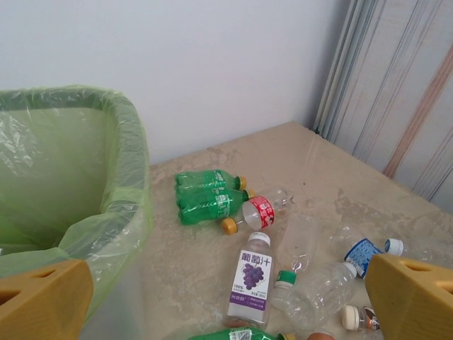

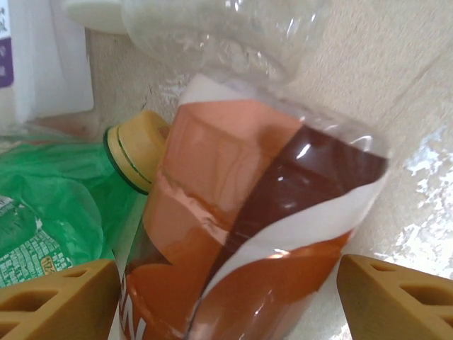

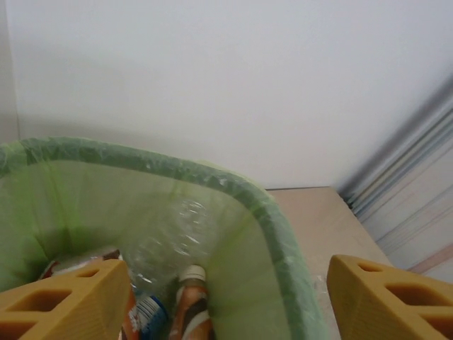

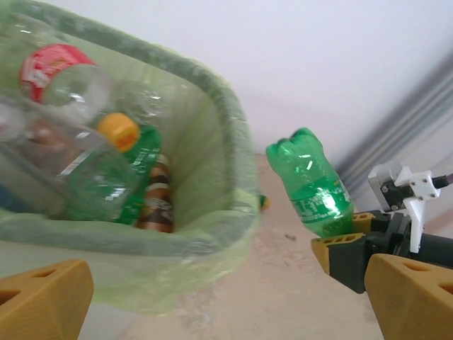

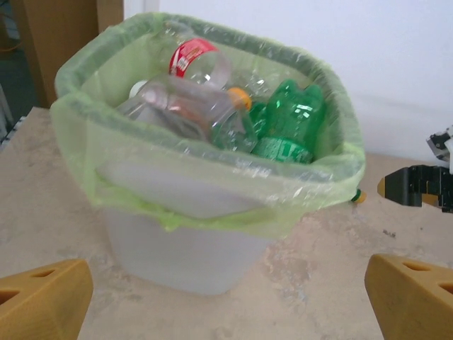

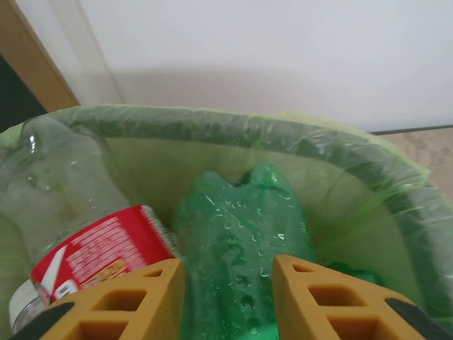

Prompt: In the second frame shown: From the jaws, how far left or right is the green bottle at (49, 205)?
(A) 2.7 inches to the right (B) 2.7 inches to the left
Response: B

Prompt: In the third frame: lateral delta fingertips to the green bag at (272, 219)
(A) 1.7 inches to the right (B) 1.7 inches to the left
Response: A

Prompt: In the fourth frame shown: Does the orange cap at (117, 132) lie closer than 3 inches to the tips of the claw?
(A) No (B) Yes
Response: A

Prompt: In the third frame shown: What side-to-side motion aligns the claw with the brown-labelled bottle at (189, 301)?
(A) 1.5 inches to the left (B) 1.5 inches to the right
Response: A

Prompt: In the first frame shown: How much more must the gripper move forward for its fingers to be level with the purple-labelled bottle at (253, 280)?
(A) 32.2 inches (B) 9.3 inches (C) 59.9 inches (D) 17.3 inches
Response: B

